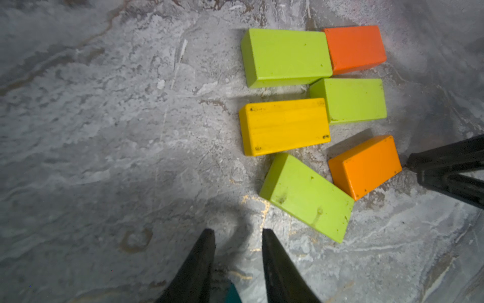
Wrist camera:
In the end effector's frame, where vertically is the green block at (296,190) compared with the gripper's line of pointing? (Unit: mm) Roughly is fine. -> up by 21
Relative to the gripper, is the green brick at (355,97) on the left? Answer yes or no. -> No
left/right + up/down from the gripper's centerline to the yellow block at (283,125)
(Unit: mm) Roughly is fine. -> right by 26 and up by 51
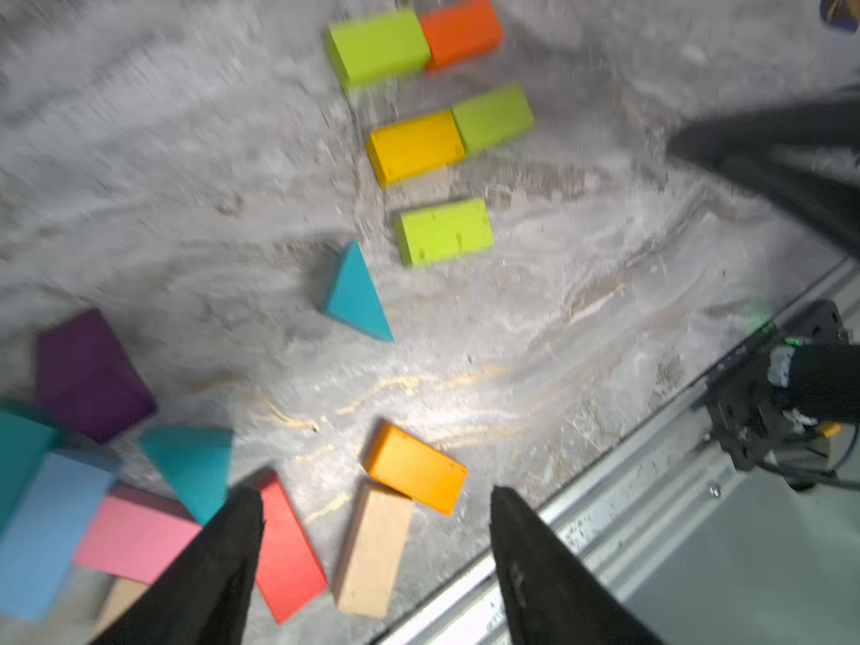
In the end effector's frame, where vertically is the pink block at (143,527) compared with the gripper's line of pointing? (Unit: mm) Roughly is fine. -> down by 76
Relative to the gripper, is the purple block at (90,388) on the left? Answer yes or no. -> Yes
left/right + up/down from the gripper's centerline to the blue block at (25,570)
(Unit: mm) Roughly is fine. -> left by 151 and down by 77
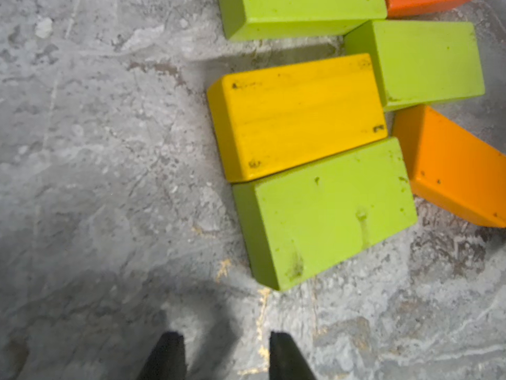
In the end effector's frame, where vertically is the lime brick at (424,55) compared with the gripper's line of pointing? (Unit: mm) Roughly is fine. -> up by 60
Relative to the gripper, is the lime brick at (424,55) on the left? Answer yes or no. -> No
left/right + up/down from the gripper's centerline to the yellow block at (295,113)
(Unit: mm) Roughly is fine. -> right by 20 and up by 52
